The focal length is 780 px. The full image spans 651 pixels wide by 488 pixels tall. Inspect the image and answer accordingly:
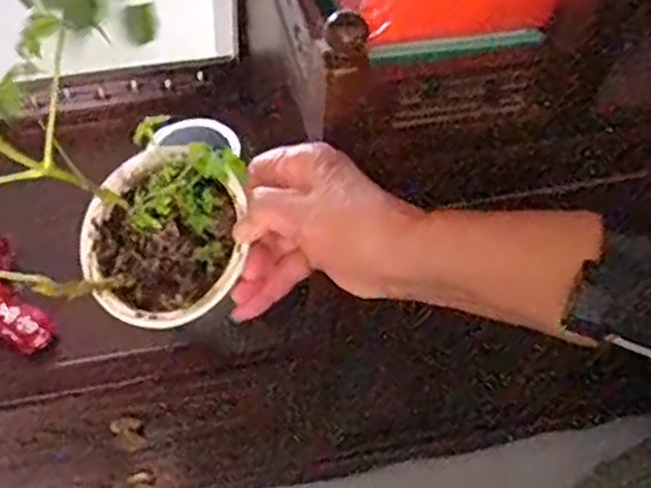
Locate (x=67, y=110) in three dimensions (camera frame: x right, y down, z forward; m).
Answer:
(-0.273, -0.141, 0.808)

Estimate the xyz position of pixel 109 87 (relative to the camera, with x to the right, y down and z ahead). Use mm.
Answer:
(-233, -167, 823)

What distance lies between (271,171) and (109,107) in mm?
434

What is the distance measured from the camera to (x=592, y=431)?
94.5cm

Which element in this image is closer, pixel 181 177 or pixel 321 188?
pixel 321 188

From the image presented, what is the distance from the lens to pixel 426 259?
404 millimetres

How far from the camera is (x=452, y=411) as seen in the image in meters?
0.952

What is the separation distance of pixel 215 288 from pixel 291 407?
19.19 inches

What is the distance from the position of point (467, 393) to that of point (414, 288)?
21.55 inches

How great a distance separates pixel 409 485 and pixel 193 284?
0.711m

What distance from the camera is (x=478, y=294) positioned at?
0.409 meters

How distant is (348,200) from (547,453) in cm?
69.5

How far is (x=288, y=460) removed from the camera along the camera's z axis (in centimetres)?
93.1

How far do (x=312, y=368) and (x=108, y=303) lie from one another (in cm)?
45.3

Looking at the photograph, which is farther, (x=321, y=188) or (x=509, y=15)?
(x=509, y=15)

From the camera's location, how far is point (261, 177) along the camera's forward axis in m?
0.449

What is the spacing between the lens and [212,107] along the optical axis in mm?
837

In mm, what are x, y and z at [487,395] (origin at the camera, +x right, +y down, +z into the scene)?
(184, 176, 928)

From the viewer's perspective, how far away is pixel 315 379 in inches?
35.05

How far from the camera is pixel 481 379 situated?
912 millimetres
